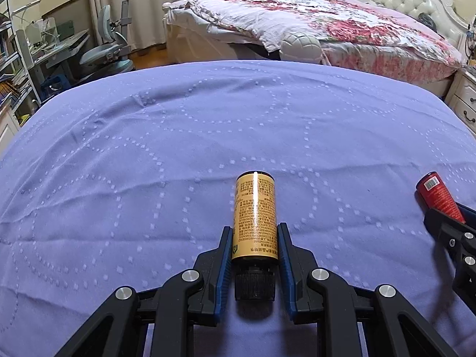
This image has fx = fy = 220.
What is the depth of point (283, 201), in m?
0.14
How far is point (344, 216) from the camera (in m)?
0.14
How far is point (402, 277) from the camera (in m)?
0.11
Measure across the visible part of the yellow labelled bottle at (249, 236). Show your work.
True span ≈ 2.1 cm
Edges: (233, 236), (276, 236)
Span in pixels = 276 − 233 = 43 px
